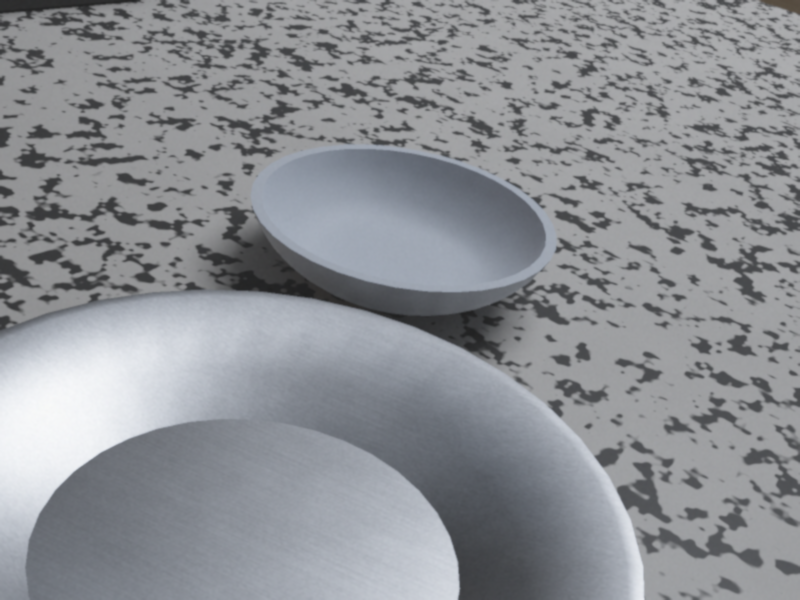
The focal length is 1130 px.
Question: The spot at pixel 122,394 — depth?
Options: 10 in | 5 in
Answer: 10 in

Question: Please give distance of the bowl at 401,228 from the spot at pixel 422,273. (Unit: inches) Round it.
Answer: 1 in

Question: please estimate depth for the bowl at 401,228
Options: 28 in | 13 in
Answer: 13 in

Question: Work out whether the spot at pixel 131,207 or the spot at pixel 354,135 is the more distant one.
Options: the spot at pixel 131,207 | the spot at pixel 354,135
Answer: the spot at pixel 354,135

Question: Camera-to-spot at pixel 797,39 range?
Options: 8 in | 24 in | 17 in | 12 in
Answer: 24 in

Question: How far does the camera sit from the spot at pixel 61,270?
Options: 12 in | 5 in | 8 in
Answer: 12 in

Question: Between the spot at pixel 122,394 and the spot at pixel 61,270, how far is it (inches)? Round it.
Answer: 3 in

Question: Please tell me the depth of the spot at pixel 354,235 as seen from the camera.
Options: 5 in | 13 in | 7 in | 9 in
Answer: 13 in

